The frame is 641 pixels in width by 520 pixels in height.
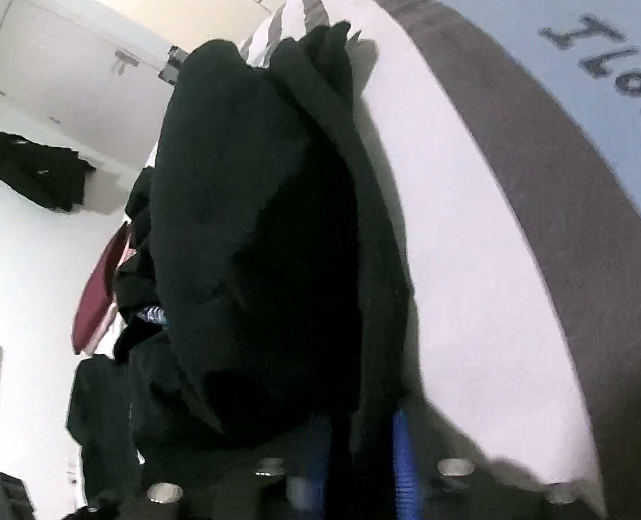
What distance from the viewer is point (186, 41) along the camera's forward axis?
4.442 feet

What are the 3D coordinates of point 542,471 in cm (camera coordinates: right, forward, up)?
(5.6, 6.3, -5.2)

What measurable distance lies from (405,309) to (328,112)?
0.309ft

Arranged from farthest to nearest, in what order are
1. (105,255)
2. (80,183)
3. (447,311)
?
1. (80,183)
2. (105,255)
3. (447,311)

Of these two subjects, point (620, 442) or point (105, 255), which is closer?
point (620, 442)

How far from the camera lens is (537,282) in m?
0.087

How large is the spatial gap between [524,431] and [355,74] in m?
0.239

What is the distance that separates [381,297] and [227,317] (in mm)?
52

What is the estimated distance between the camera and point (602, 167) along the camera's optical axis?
0.083m

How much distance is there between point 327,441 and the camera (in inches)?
3.54

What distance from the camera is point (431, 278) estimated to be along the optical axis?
115 millimetres

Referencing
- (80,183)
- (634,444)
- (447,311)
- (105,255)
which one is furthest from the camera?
(80,183)

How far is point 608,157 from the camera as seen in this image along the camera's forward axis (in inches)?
3.22

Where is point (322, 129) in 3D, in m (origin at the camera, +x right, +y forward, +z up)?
(0.000, 0.149, 0.059)

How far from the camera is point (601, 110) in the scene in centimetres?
8.8

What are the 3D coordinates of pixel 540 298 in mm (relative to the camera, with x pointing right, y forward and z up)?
(62, 85, -9)

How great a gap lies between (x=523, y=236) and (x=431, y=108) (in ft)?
0.290

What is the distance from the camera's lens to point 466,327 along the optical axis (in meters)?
0.098

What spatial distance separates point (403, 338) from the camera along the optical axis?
0.111 meters

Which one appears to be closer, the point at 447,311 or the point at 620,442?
the point at 620,442

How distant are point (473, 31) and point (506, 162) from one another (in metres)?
0.114

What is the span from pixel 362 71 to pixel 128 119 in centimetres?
253.9

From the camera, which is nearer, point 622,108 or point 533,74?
point 622,108
